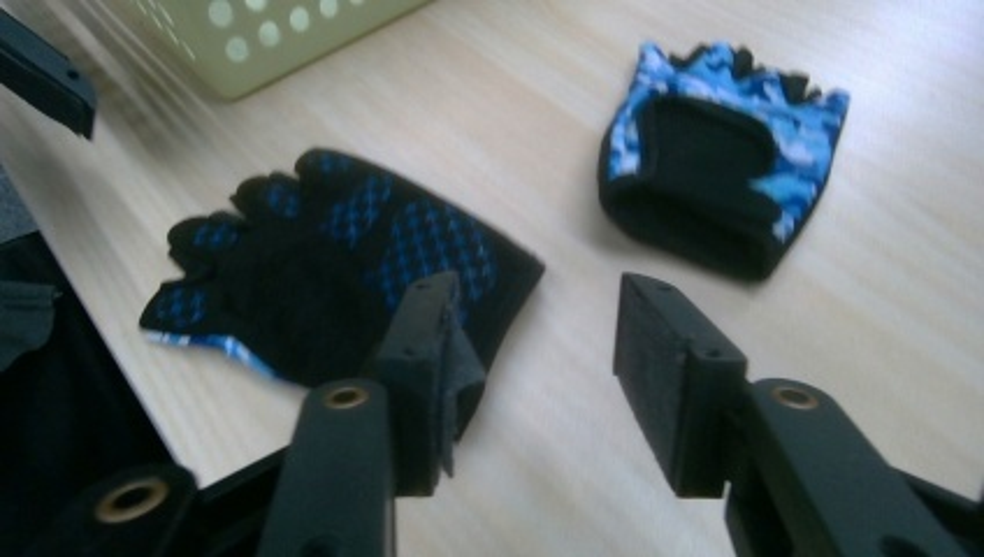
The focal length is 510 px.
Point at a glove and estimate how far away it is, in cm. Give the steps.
Pixel: (718, 145)
Endpoints: (617, 114), (817, 196)
Apparent size = √((817 - 617)² + (196 - 114)²) = 216 px
True size ≈ 7.7 cm
Distance = focal length × true size / apparent size = 510 × 7.7 / 216 = 18.2 cm
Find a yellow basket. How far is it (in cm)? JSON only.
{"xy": [244, 40], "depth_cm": 20.4}
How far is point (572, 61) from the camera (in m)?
0.238
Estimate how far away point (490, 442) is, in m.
0.148
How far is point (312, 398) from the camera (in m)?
0.068
